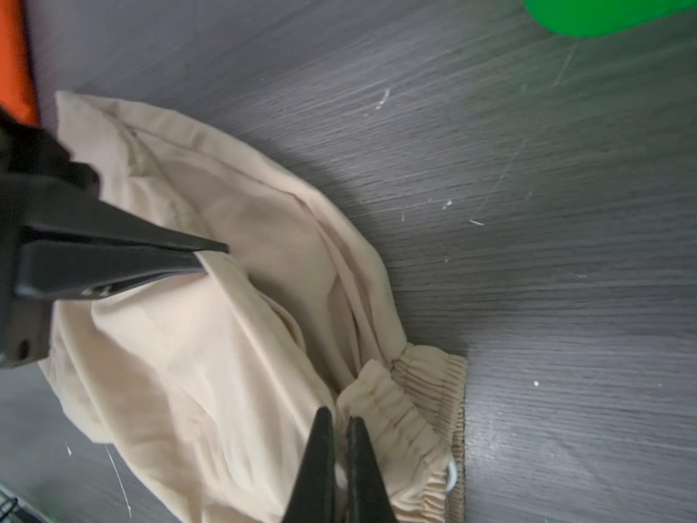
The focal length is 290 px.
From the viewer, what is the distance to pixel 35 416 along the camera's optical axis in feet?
1.40

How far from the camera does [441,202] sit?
0.16 metres

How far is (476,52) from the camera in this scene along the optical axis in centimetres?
15.3

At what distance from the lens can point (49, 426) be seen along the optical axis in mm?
407

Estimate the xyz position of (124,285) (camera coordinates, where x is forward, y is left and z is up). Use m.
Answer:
(0.163, 0.123, -0.012)

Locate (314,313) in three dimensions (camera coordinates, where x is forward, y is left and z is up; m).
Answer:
(0.173, 0.020, -0.029)

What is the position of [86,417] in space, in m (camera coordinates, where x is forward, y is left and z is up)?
(0.277, 0.246, -0.137)

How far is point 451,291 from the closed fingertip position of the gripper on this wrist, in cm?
9.4

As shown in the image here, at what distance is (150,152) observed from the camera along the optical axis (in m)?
0.26

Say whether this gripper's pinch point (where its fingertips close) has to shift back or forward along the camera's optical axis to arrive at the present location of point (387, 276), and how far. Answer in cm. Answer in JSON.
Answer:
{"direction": "forward", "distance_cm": 7.3}

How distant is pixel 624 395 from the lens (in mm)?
127

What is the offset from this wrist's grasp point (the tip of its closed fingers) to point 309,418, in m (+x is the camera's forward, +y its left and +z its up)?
(0.027, 0.016, -0.009)

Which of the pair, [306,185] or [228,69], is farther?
[228,69]

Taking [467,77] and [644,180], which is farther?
[467,77]

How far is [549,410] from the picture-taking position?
0.14m

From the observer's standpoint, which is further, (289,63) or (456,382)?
(289,63)

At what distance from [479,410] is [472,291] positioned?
0.06 meters

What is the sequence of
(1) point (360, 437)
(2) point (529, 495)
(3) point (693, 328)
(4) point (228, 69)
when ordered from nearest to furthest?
(1) point (360, 437), (3) point (693, 328), (2) point (529, 495), (4) point (228, 69)

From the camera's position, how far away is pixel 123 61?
0.999 ft

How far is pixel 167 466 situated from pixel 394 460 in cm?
22.1

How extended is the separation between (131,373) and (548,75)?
349mm

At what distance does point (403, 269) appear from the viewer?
0.17 m

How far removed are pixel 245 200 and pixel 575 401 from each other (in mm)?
221

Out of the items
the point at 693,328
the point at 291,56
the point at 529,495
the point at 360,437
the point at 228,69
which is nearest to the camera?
the point at 360,437

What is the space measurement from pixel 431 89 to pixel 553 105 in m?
0.06

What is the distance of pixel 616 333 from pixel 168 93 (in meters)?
0.36

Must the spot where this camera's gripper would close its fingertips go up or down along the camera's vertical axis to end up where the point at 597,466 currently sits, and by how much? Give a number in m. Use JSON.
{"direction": "down", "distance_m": 0.036}
